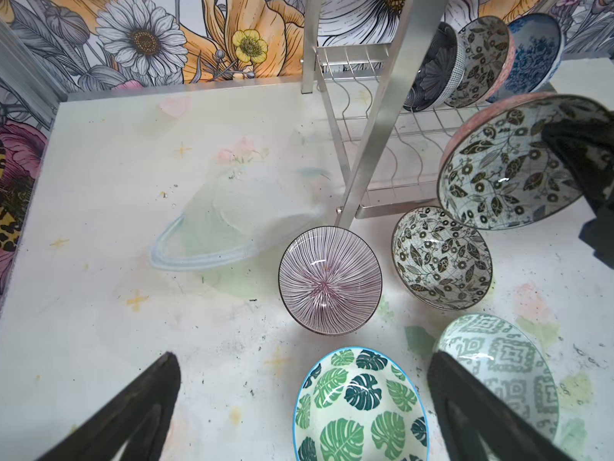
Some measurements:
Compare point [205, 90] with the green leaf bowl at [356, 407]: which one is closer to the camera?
the green leaf bowl at [356, 407]
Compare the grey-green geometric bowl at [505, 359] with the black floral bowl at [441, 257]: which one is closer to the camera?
the grey-green geometric bowl
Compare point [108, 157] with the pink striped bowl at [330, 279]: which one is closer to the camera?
the pink striped bowl at [330, 279]
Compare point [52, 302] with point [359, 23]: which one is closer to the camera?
point [52, 302]
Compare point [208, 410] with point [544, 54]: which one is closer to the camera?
point [208, 410]
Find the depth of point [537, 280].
about 35.7 centimetres
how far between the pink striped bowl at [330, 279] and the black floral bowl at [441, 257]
about 15.4 centimetres
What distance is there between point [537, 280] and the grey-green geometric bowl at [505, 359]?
about 14.0 centimetres
